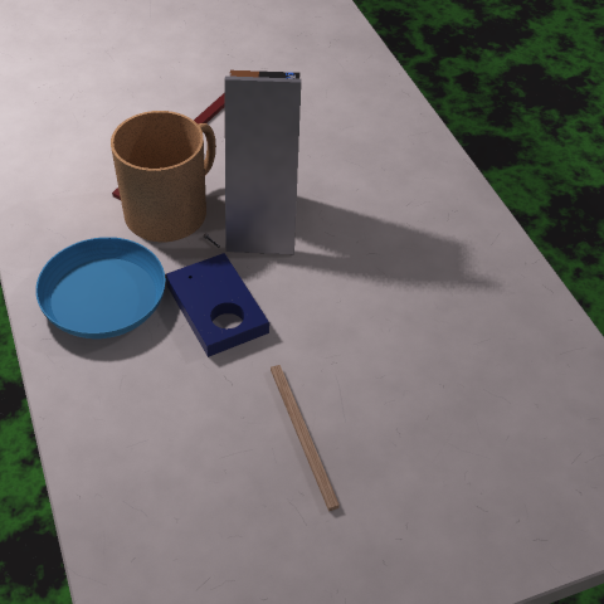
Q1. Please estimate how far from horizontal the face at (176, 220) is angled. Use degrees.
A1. 89°

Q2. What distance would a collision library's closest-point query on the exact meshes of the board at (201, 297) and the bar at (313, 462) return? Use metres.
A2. 0.041m

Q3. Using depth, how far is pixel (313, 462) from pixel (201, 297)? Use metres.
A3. 0.206m

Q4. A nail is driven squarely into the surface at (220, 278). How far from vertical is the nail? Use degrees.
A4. 0°

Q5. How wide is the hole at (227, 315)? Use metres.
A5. 0.033m

